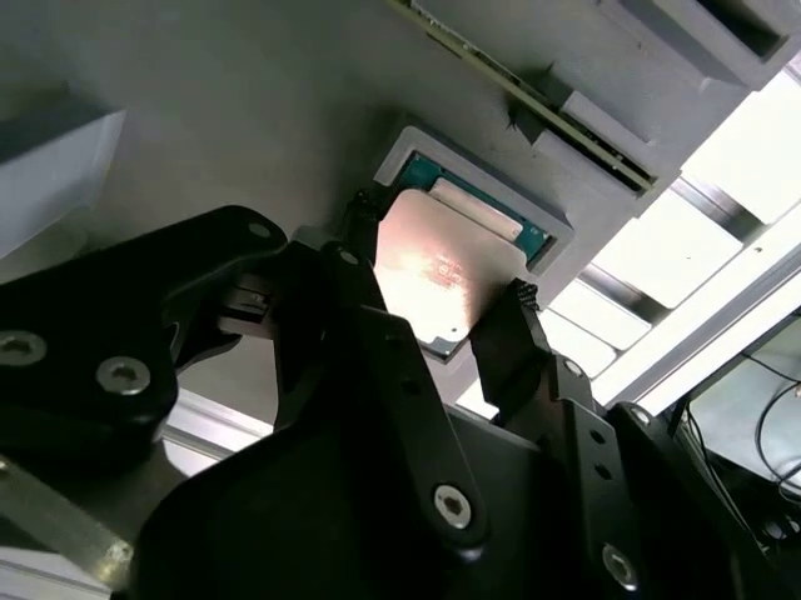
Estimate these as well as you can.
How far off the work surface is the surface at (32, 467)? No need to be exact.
approx. 11 cm

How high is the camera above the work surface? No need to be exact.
approx. 14 cm

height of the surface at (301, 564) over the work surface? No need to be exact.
approx. 11 cm

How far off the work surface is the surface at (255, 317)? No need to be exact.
approx. 6 cm

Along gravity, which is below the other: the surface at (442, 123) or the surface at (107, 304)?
the surface at (442, 123)

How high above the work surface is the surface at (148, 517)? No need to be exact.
approx. 11 cm

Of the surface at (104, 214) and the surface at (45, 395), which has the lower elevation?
the surface at (104, 214)

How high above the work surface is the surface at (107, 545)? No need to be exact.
approx. 11 cm

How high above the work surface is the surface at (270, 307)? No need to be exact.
approx. 5 cm

